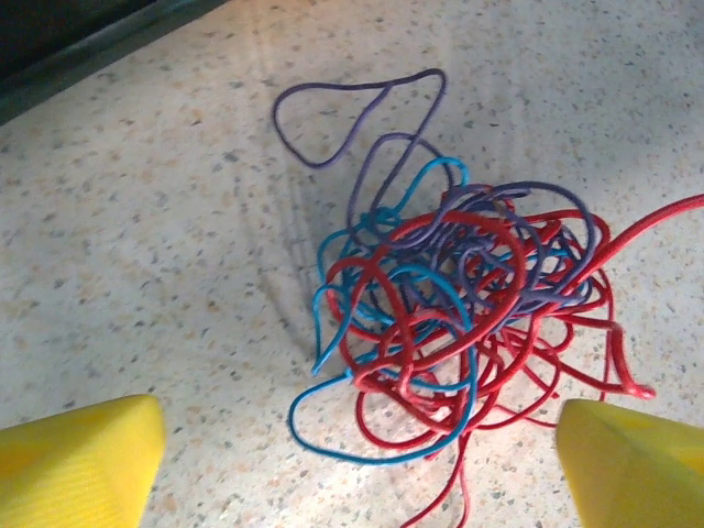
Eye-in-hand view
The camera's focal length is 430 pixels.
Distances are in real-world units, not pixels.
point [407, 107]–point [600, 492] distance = 0.141 m.
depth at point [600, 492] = 0.078 m.
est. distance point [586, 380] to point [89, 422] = 0.142 m.
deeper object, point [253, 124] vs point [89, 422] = Point [253, 124].
